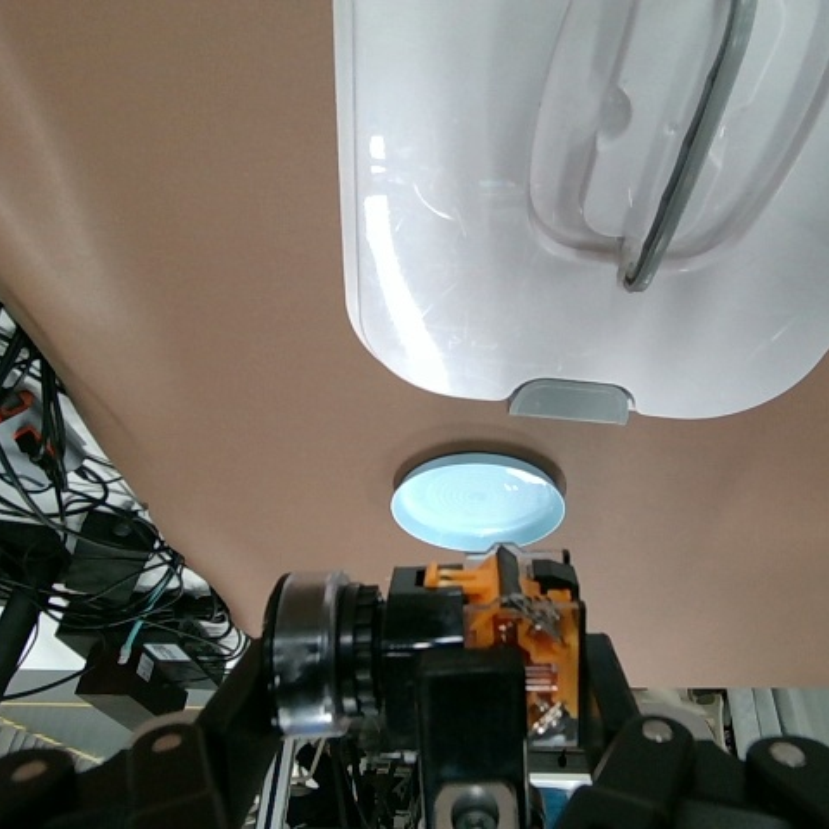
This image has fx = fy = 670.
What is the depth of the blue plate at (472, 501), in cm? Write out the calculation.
Physical size ~ 17.9 cm
Edge pixels: (392, 502), (563, 502)
Size in pixels = 563 - 392 = 171 px
Distance from the camera = focal length * physical size / size in pixels = 670 * 17.9 / 171 = 70.1 cm
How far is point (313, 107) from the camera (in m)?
0.39
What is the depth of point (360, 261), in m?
0.29
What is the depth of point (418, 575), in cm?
14.6
